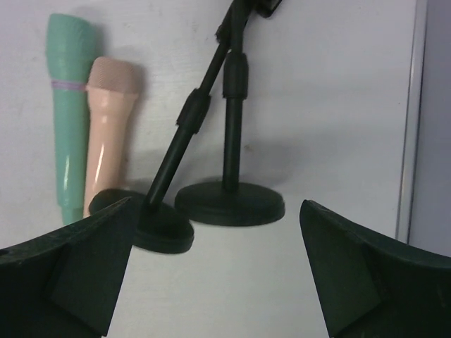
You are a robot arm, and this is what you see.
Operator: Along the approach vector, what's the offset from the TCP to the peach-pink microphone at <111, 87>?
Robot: Approx. 5.8 inches
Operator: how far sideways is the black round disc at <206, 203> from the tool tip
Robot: 0.5 inches to the left
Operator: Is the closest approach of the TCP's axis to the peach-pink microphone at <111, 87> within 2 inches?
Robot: Nope
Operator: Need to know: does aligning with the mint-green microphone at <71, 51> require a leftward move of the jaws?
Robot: Yep
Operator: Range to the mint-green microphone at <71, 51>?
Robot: Approx. 10.4 inches
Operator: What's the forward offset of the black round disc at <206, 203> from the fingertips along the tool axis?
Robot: Approx. 2.0 inches
